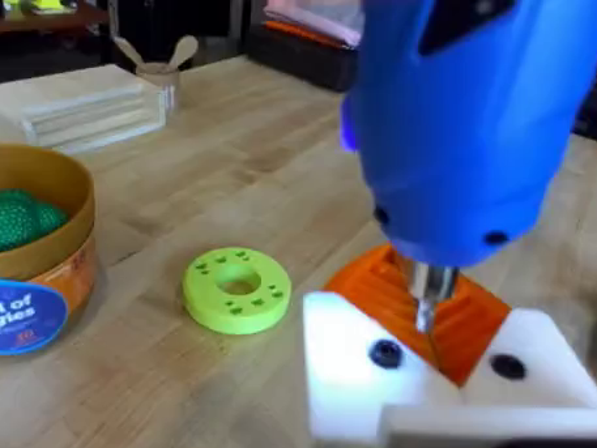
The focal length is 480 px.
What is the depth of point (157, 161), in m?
0.571
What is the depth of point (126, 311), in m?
0.374
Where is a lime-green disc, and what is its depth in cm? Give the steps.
Position in the image: (237, 281)
Edge pixels: (183, 290), (290, 290)
Span in pixels = 290 - 183 = 107 px
Real span: about 8.5 cm
Depth = focal length * real span / span in pixels = 480 * 8.5 / 107 = 38.1 cm
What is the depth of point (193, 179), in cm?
54.8
